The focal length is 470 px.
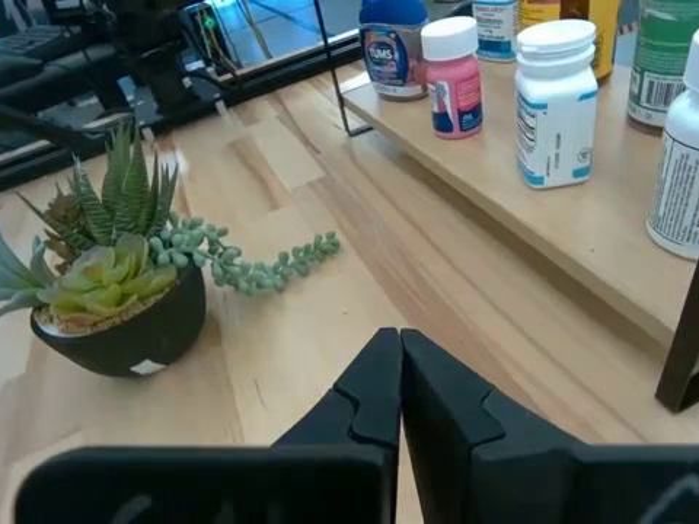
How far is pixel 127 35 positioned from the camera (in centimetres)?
60.1

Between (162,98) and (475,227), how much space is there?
0.521 m

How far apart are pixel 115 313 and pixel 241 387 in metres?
0.082

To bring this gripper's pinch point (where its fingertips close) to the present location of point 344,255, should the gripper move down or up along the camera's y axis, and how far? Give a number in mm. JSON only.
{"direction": "up", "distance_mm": 24}

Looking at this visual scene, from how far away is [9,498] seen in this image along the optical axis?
26.0 centimetres

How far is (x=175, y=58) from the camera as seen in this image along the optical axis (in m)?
0.654

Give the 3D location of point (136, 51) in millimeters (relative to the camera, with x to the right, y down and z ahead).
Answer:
(-277, -274, 620)

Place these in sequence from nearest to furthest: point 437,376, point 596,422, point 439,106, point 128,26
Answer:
1. point 437,376
2. point 596,422
3. point 439,106
4. point 128,26

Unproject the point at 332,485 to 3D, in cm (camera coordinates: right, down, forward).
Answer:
(-0.1, 1.7, 3.6)

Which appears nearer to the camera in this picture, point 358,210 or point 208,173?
point 358,210

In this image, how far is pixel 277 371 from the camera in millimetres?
286

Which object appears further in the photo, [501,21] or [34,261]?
[501,21]

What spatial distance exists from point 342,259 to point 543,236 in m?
0.148

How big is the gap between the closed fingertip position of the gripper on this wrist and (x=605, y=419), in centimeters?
16.1

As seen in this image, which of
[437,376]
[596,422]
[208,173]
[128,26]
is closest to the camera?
[437,376]

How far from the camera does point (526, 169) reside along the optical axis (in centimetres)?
29.0

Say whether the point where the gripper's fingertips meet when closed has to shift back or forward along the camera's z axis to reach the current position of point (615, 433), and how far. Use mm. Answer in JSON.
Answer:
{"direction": "forward", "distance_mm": 102}

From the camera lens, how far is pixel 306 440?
0.059 metres

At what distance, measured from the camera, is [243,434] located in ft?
0.842

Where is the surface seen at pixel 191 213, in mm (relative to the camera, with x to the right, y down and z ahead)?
(-155, -48, 467)

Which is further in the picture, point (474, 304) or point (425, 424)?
point (474, 304)

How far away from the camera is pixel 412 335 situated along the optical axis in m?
0.102

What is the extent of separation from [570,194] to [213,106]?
0.557m

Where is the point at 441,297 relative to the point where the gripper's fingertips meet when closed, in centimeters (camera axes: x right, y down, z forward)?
(4.6, 0.3, 19.2)

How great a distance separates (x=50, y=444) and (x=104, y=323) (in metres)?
0.093

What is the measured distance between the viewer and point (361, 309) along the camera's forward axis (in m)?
0.310

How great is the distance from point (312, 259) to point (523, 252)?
150mm
